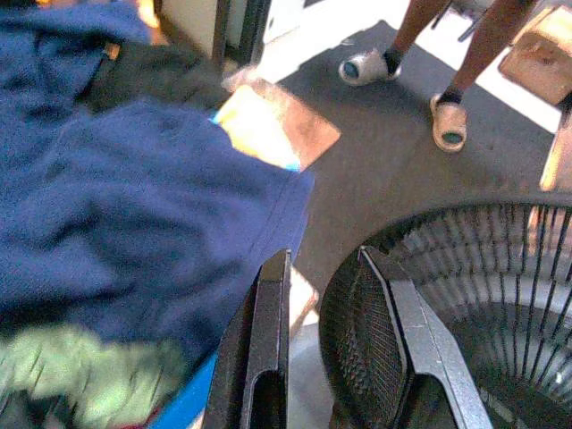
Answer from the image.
- Where along the depth axis is point (334, 376), counting from the camera? Give it in m. No need to be exact.
- roughly 0.37 m
- Where along the depth axis is point (16, 239), counting from the camera? Give it in m. No need to be exact.
- roughly 0.15 m
- Where along the depth axis is point (225, 271), counting from the camera? Give it in m. No need to be exact.
- roughly 0.18 m
